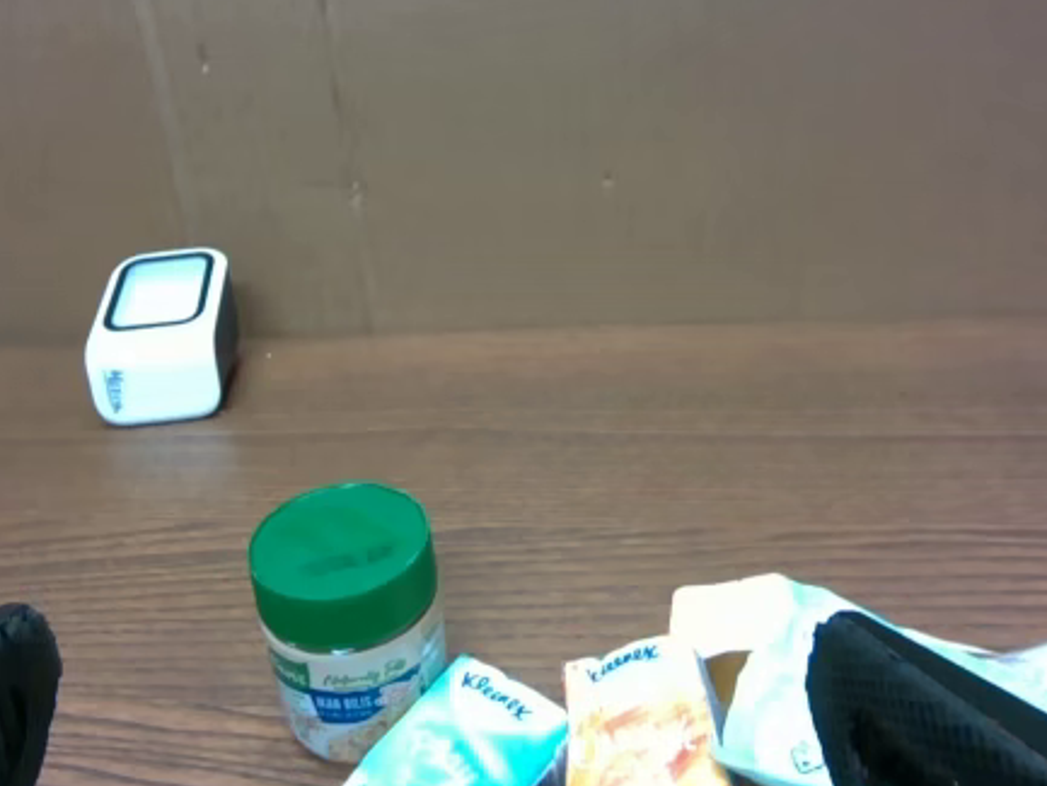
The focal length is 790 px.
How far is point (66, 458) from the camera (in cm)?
51.8
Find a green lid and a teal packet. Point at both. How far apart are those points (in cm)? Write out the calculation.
Green lid: at (339, 552), depth: about 26.9 cm
Teal packet: at (479, 736), depth: about 26.2 cm
Difference in the image plane: about 7.7 cm
Depth difference = 26.9 - 26.2 = 0.7 cm
Straight-line distance = sqrt(difference in the image plane^2 + depth difference^2) = sqrt(7.7^2 + 0.7^2) = 7.7 cm
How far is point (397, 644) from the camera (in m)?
0.264
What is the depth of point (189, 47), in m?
0.577
